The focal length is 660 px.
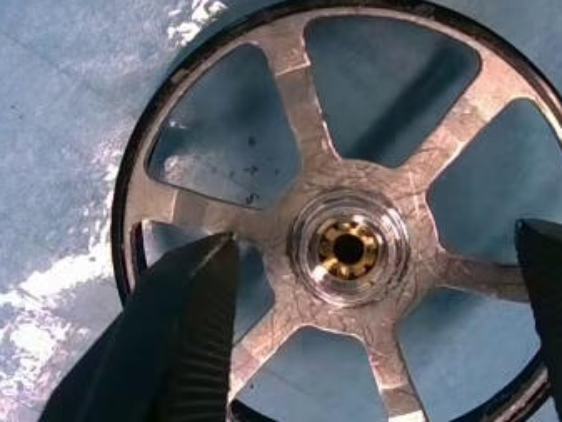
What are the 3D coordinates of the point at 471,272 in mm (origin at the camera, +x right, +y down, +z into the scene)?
(31, 10, 107)

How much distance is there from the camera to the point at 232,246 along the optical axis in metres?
0.106

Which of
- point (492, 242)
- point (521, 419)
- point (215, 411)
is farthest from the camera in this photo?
point (492, 242)

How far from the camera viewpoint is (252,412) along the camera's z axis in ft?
0.389

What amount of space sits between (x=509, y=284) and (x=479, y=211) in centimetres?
2.7

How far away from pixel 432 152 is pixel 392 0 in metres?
0.025

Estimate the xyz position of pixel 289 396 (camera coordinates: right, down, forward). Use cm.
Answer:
(0.2, 4.1, 15.0)

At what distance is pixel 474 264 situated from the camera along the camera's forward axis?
0.107 metres

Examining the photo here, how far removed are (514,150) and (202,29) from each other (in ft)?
0.210

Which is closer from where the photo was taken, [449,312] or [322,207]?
[322,207]

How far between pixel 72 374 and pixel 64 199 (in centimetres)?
5.9

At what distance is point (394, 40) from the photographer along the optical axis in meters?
0.117

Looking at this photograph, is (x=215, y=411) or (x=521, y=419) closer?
(x=215, y=411)

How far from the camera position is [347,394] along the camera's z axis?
151 millimetres

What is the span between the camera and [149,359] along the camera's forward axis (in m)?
0.073

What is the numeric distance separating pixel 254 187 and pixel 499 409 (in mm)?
59

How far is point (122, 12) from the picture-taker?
0.371 ft

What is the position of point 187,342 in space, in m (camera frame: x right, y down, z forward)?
(-0.011, 0.015, 0.078)

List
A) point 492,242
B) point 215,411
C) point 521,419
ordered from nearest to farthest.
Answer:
point 215,411 < point 521,419 < point 492,242

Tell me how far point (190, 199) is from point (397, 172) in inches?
1.34

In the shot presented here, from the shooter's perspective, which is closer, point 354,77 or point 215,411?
point 215,411

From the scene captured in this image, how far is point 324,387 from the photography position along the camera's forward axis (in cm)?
14.9

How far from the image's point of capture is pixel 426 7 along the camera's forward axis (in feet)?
0.329
